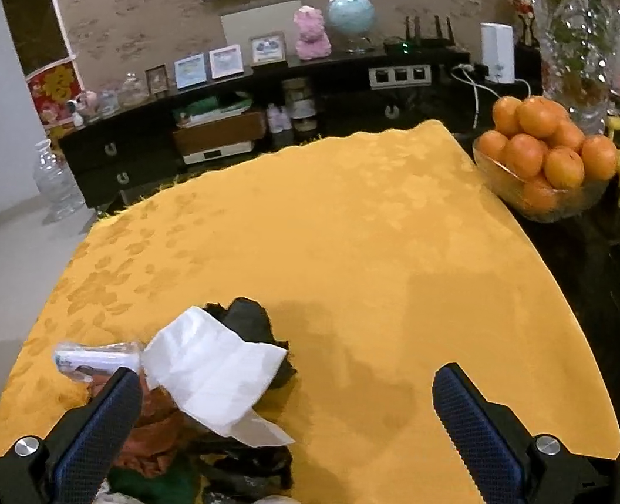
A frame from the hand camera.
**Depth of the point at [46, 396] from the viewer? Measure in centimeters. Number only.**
26.9

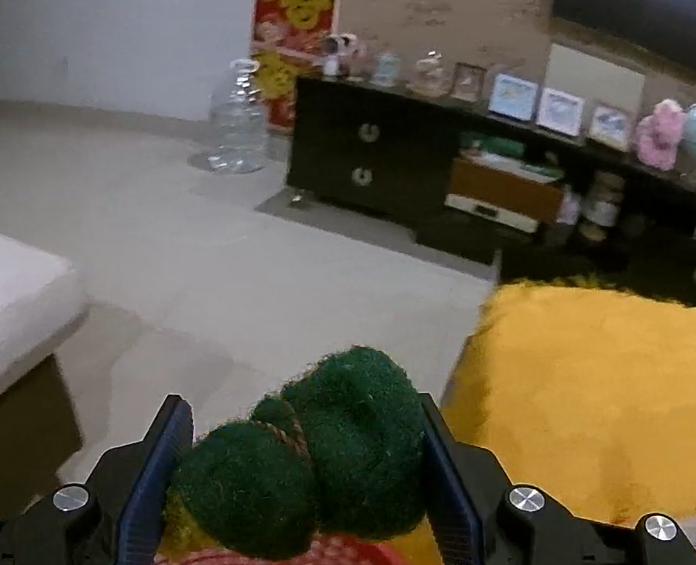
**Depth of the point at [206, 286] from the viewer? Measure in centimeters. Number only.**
114.9

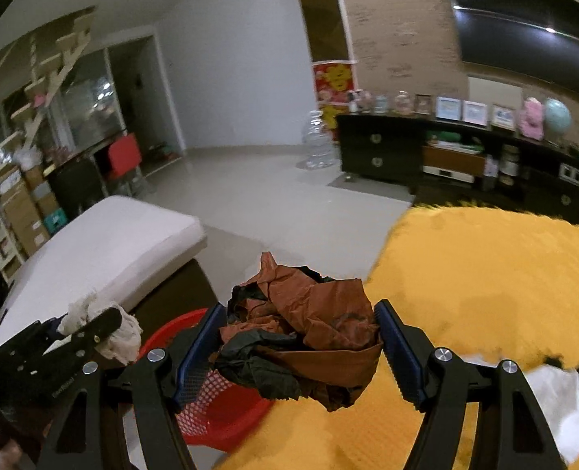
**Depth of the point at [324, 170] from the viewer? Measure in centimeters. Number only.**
176.9

